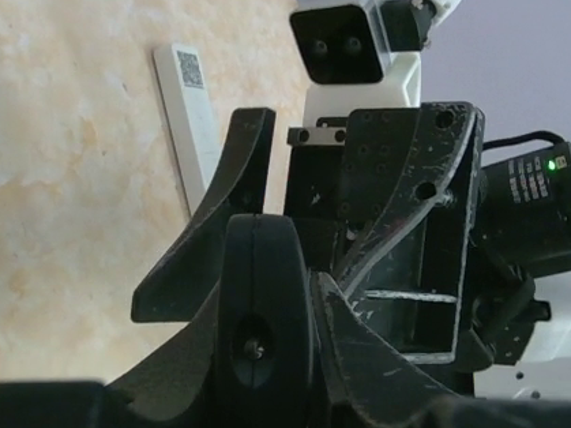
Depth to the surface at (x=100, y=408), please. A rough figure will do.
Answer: About 0.04 meters from the camera.
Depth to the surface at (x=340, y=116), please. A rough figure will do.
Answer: About 0.29 meters from the camera.
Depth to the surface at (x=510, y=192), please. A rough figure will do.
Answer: About 0.30 meters from the camera.
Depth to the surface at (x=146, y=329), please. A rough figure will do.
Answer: About 0.39 meters from the camera.
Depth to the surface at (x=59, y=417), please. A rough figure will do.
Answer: About 0.03 meters from the camera.
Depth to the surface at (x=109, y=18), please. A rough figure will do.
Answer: About 0.42 meters from the camera.
